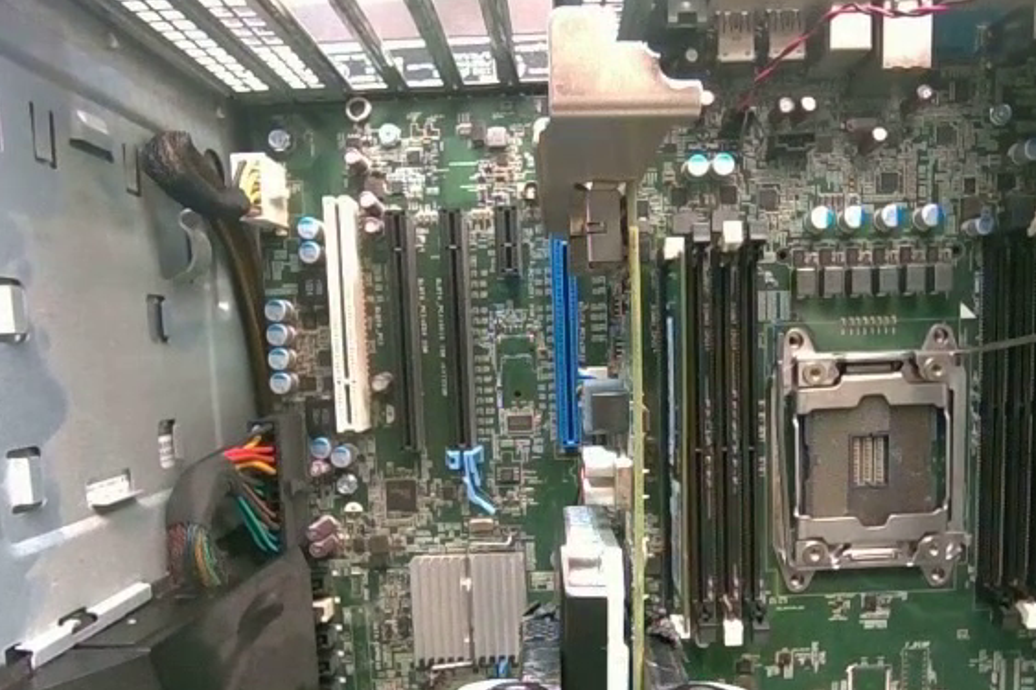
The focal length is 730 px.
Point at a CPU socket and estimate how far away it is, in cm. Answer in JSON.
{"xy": [867, 425], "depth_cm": 27.8}
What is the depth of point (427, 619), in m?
0.283
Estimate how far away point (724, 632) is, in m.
0.274
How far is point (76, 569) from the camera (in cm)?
17.8
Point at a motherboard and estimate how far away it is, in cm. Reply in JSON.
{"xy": [871, 517], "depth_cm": 28.0}
